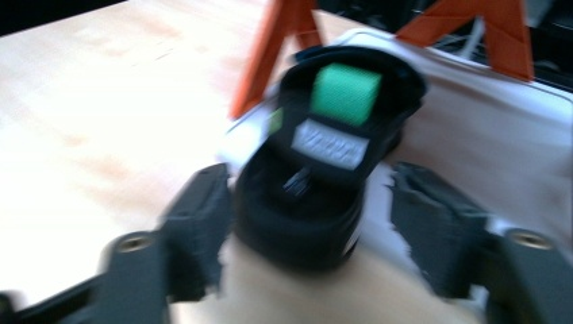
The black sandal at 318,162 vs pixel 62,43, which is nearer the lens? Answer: The black sandal at 318,162.
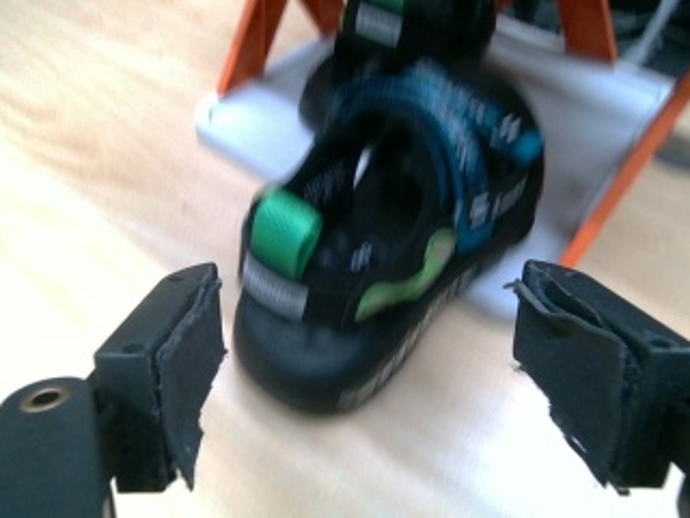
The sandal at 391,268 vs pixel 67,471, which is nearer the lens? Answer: Pixel 67,471.
